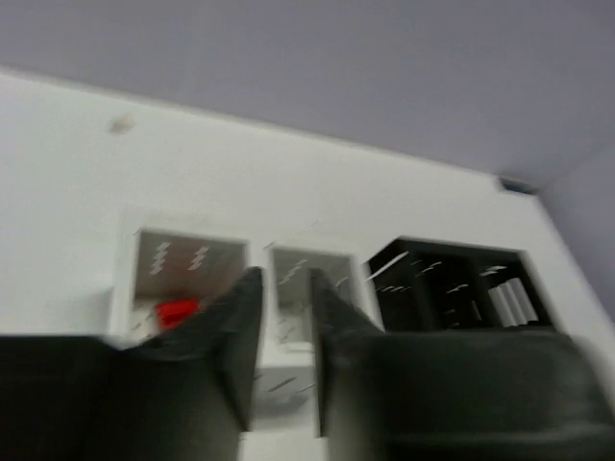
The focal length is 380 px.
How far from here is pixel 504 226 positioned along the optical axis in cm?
71.3

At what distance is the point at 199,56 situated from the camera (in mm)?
444

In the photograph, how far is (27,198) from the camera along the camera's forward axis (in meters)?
0.35

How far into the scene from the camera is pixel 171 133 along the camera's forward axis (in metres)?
0.47

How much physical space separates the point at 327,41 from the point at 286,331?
1.133 feet

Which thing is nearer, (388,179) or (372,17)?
(372,17)

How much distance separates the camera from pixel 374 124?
597mm

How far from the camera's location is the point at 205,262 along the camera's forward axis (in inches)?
11.60

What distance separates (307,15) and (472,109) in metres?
0.33

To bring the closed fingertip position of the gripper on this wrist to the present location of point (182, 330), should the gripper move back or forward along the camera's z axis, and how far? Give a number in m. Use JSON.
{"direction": "back", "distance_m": 0.064}

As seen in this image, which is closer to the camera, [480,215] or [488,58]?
[488,58]

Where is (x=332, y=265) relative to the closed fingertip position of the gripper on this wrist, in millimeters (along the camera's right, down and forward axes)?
(32, 10, 173)

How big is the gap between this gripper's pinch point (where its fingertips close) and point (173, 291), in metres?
0.21

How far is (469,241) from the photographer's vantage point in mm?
634

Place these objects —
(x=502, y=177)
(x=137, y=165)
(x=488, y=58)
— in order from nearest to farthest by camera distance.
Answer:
(x=137, y=165) < (x=488, y=58) < (x=502, y=177)

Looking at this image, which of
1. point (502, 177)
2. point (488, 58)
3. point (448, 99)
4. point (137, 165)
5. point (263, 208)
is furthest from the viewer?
point (502, 177)

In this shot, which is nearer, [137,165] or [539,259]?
[137,165]

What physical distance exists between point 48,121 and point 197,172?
16.5 centimetres

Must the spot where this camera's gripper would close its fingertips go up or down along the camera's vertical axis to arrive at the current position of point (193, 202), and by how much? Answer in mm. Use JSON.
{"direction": "up", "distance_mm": 54}

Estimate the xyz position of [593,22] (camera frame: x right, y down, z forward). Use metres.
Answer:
(0.395, -0.285, 0.504)

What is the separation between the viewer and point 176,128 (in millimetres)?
481

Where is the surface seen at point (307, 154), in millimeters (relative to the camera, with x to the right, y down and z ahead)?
(10, -120, 566)

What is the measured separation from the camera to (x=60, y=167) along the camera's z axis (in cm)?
38.5

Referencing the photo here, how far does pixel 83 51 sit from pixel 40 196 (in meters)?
0.17

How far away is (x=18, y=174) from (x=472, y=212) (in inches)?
26.42

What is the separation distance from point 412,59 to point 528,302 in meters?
0.34

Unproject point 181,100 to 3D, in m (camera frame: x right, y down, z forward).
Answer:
(-0.156, -0.175, 0.492)
